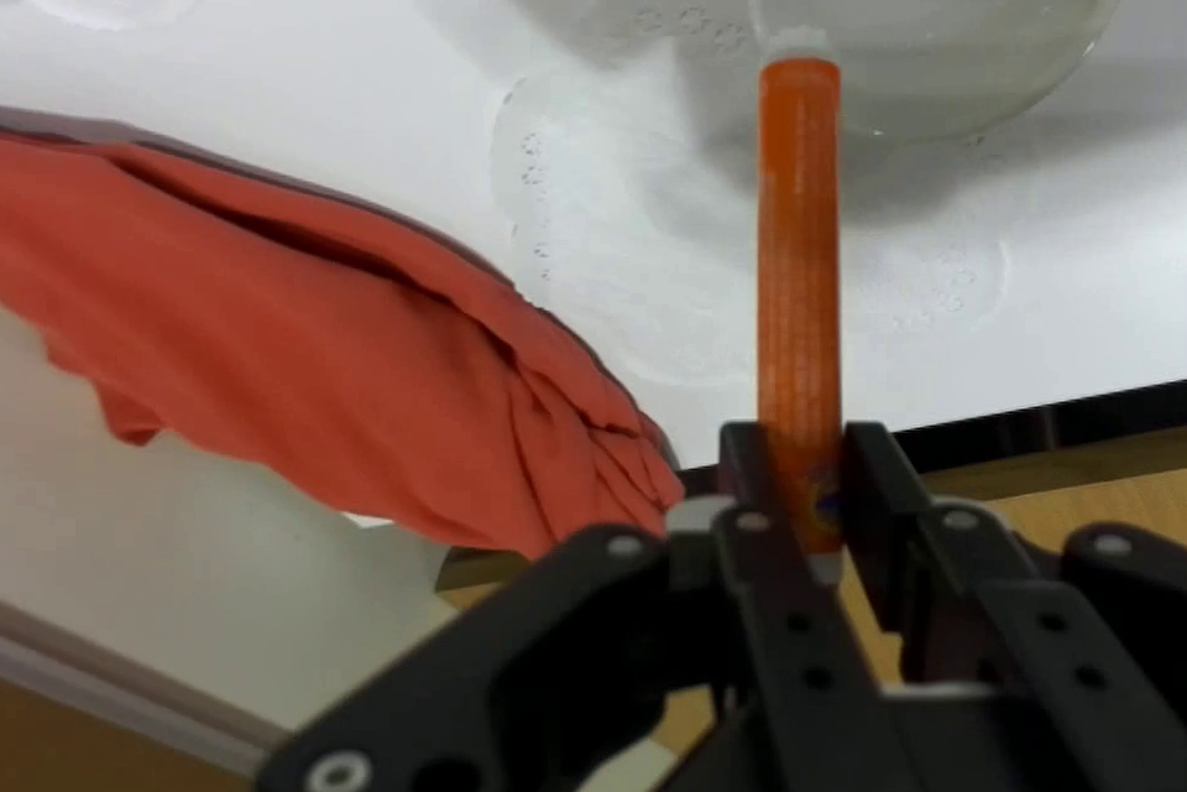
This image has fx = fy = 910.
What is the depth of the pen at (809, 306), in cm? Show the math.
Physical span ≈ 1.6 cm
Edge pixels: (757, 306), (840, 306)
Apparent span = 840 - 757 = 83 px
Distance from the camera = focal length × physical span / apparent span = 910 × 1.6 / 83 = 17.5 cm
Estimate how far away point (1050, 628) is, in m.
0.097
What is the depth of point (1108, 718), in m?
0.082
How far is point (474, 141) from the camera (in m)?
0.407
